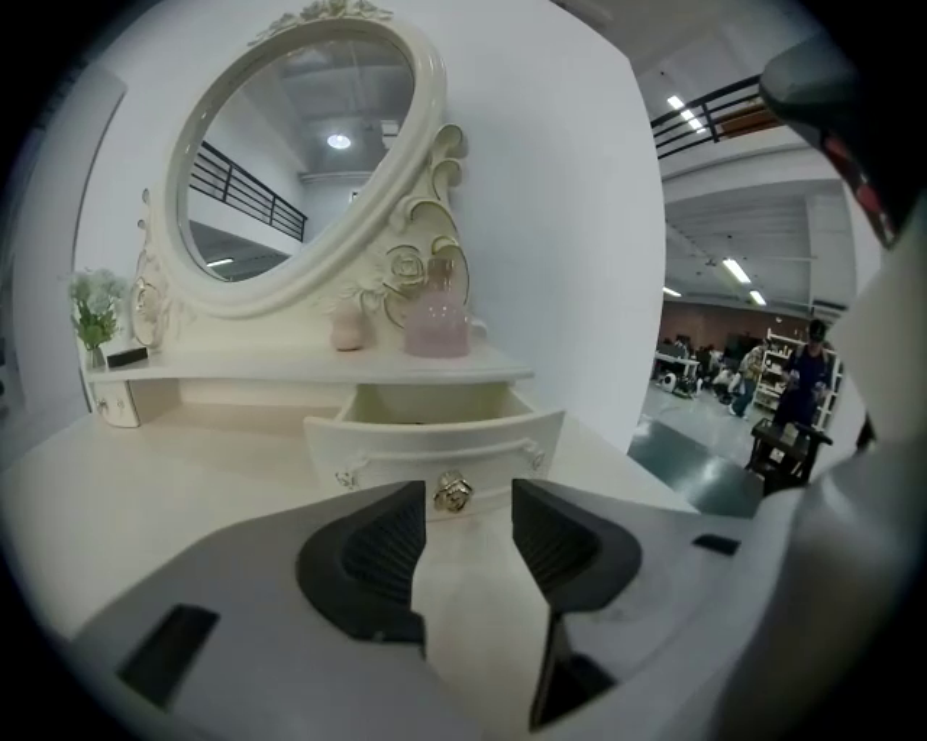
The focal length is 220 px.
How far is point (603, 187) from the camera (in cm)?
33.9
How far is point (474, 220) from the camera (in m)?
0.318
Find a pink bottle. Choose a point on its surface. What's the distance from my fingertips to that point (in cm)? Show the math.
Where the fingertips would meet: pixel (479, 471), depth ≈ 11.0 cm
Pink bottle: pixel (436, 320), depth ≈ 21.9 cm
Ahead = object depth - fingertip depth = 21.9 - 11.0 = 10.9 cm
Right of the fingertips ≈ -3.7 cm
Down from the fingertips ≈ -10.6 cm
Total distance = sqrt(ahead^2 + right^2 + down^2) = sqrt(10.9^2 + (-3.7)^2 + (-10.6)^2) = 15.6 cm
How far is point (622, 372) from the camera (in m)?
0.481
